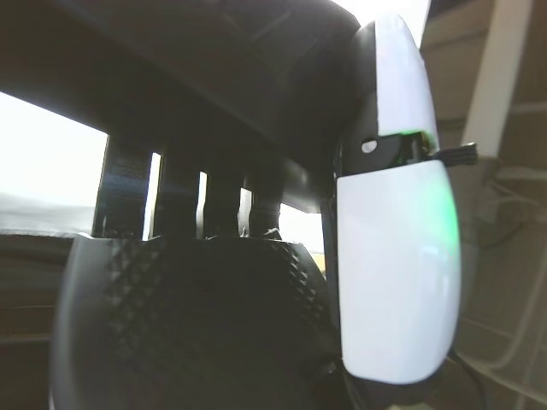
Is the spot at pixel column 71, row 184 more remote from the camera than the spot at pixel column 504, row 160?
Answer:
No.
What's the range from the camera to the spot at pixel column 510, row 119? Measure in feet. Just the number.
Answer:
5.3
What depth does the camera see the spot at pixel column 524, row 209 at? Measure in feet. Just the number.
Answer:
5.1
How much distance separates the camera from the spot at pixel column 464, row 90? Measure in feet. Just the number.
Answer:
5.6
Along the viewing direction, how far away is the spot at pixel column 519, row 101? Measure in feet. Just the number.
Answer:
5.3
